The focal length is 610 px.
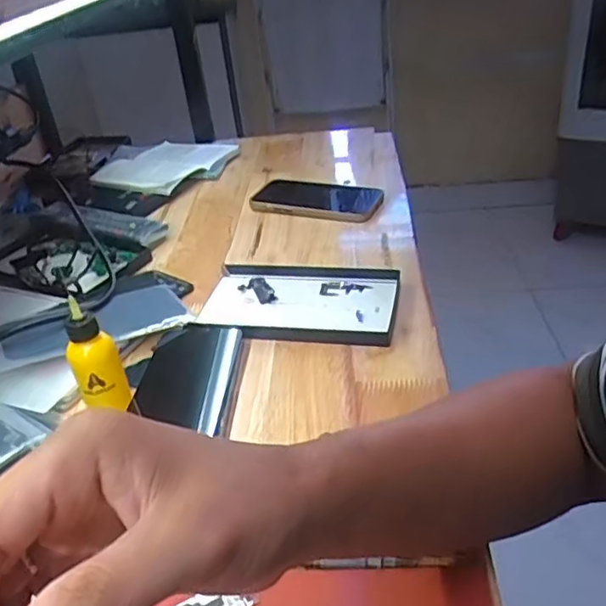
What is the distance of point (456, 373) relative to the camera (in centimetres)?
170.6

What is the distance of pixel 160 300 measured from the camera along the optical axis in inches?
23.06

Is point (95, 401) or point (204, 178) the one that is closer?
point (95, 401)

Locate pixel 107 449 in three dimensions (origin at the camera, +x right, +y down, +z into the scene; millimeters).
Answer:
(-61, 46, 190)

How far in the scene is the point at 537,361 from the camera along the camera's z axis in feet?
5.460

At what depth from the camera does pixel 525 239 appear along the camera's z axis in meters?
1.636

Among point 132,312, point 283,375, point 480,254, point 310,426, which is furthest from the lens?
point 480,254

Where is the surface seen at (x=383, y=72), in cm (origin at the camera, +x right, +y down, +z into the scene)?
(18.6, -53.5, 140.6)

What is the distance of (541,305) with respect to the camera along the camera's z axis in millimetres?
1561

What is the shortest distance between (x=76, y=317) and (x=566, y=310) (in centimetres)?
141.4

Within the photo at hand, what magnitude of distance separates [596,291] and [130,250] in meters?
1.261

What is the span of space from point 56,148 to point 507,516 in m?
0.904

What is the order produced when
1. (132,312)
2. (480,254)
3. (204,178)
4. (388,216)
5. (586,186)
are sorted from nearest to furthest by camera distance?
1. (132,312)
2. (388,216)
3. (204,178)
4. (586,186)
5. (480,254)

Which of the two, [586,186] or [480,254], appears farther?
[480,254]

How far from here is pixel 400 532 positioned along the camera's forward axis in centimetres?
27.2

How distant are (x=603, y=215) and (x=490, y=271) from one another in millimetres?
304

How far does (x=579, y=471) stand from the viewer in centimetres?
36.1

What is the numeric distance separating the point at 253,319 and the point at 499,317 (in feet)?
3.816

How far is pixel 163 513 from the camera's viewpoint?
0.579 feet

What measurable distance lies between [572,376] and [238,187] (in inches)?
22.24

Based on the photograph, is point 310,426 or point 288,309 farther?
point 288,309

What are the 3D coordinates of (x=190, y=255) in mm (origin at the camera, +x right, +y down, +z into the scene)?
(-126, -53, 678)

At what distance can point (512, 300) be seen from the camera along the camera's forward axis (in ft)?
5.129
